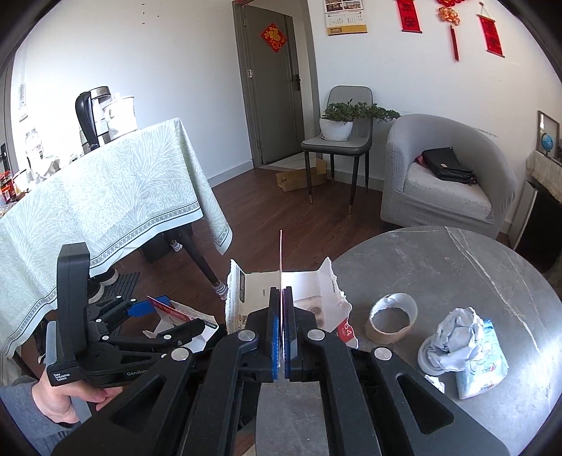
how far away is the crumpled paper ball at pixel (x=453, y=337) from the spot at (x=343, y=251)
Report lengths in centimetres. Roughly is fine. 96 cm
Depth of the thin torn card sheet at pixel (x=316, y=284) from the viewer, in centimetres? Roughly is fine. 15 cm
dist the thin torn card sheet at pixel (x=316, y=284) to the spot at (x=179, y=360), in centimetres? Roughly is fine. 11 cm
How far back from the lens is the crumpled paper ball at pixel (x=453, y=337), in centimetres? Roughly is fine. 11 cm
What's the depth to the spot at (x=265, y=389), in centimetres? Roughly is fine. 15 cm
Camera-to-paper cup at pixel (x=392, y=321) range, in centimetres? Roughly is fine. 18 cm
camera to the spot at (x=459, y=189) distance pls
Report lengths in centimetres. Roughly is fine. 74 cm
